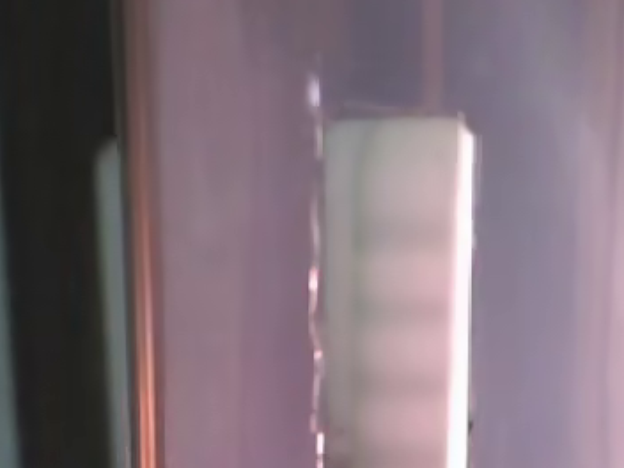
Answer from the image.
Looking through the camera, the surface at (55, 316) is about 262mm away.
The depth at the surface at (429, 460) is 92mm.
Between the surface at (348, 279) and the surface at (55, 316), the distance is 186mm.
In camera coordinates, the surface at (348, 279) has a depth of 94mm.
In this image, the depth of the surface at (436, 374) is roughly 92mm.
The z-distance from the camera to the surface at (27, 382) is 266mm.
Looking at the surface at (6, 454) and the surface at (396, 291), the one further back is the surface at (6, 454).
The Euclidean distance from the surface at (6, 454) to the surface at (27, 382) measures 24mm.
